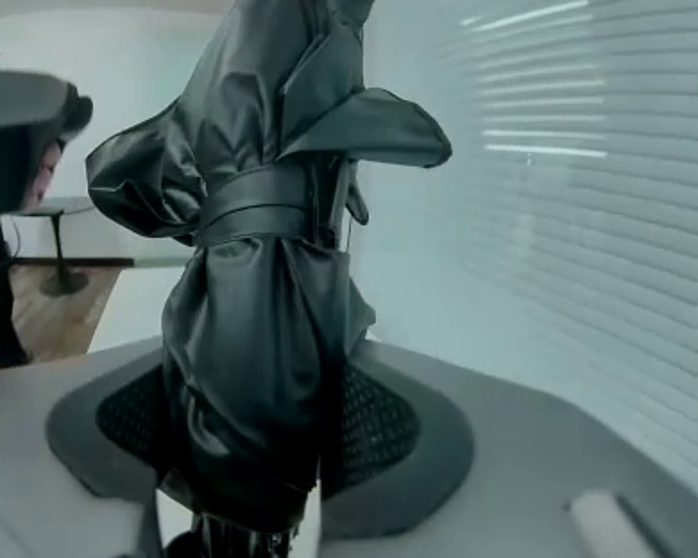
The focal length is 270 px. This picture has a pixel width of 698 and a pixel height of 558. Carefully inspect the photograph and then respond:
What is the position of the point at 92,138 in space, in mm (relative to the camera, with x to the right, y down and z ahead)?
(-2205, -1138, 1436)

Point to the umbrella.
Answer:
(269, 220)

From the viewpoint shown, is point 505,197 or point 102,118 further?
point 102,118

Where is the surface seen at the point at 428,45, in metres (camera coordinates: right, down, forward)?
(0.191, -0.437, 0.422)

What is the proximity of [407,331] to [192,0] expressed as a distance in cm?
313.1

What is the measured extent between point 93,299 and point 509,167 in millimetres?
2381

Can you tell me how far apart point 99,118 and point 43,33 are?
3.829ft

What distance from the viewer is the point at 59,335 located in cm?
108.6

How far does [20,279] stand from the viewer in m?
1.274

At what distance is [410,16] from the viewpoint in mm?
422

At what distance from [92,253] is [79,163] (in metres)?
0.898

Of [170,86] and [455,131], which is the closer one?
[455,131]

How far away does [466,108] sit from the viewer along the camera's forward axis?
415 millimetres

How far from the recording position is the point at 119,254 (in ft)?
6.583

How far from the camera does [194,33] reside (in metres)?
1.521

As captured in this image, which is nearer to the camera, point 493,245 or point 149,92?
point 493,245

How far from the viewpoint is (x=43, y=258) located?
5.151 feet

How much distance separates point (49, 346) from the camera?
993mm
